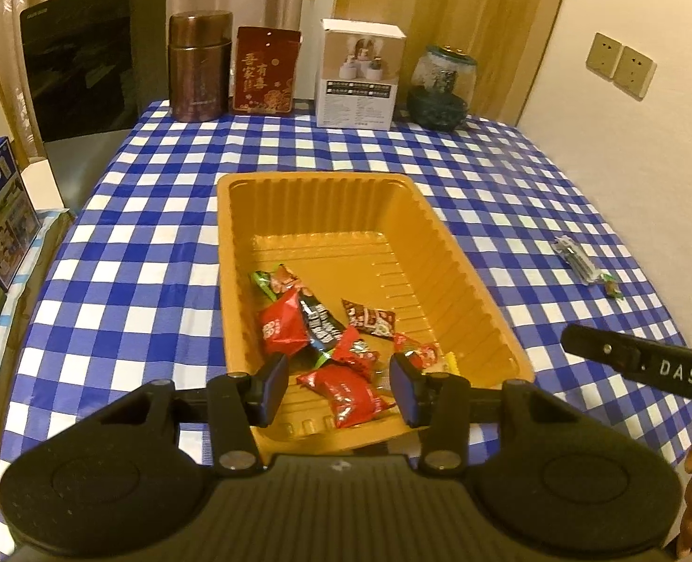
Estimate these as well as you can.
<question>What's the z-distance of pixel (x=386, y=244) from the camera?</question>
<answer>39.7 cm</answer>
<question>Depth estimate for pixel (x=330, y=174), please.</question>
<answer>36.0 cm</answer>
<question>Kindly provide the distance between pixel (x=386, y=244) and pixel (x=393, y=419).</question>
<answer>23.5 cm</answer>
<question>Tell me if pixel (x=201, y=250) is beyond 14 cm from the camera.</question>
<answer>Yes</answer>
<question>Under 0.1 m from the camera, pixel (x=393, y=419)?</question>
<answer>No</answer>
